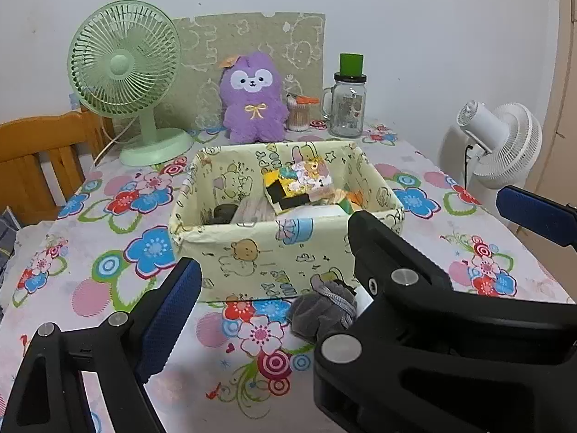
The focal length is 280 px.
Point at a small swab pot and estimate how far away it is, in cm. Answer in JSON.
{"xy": [299, 113], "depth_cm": 63.3}
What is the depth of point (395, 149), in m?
0.578
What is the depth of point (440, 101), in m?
0.789
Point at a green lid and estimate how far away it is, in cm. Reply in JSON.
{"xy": [351, 65], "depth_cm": 55.2}
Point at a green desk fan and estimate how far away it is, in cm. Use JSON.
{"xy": [127, 78], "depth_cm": 38.3}
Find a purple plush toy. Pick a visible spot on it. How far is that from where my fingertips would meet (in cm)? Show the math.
Where the fingertips would meet: pixel (299, 258), depth ≈ 13.1 cm
Purple plush toy: pixel (253, 102), depth ≈ 55.8 cm
Ahead = object depth - fingertip depth = 55.8 - 13.1 = 42.7 cm
Right of the fingertips ≈ -9.5 cm
Down from the fingertips ≈ -20.2 cm
Distance = √(ahead² + right² + down²) = √(42.7² + (-9.5)² + (-20.2)²) = 48.2 cm
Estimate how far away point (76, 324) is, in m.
0.198
